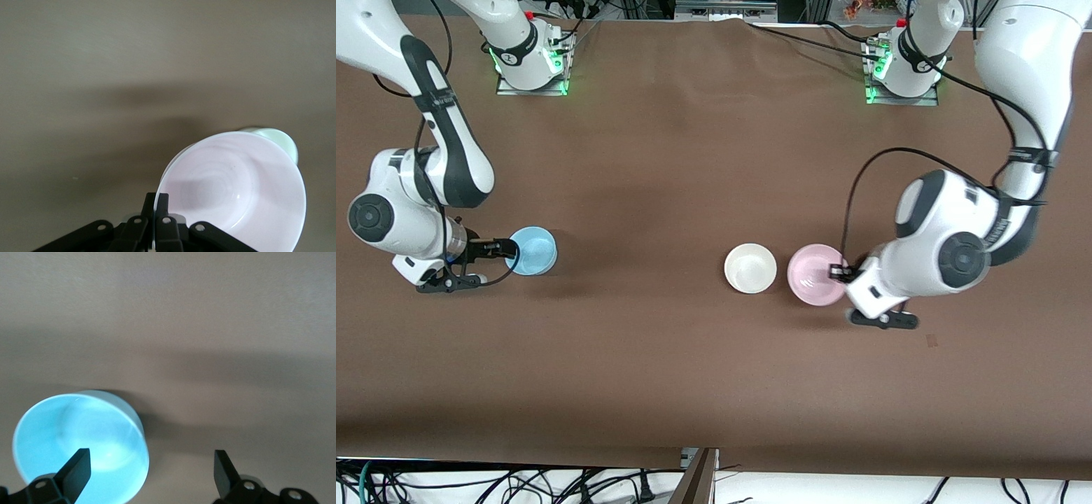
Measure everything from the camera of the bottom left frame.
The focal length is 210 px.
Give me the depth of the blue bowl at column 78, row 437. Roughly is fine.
~22cm
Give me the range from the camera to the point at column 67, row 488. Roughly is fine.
~12cm
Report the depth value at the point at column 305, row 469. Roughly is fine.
~23cm
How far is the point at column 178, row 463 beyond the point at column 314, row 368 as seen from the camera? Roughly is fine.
~3cm
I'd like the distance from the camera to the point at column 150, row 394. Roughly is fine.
~21cm
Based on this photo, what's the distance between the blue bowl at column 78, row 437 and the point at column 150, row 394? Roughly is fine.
~9cm
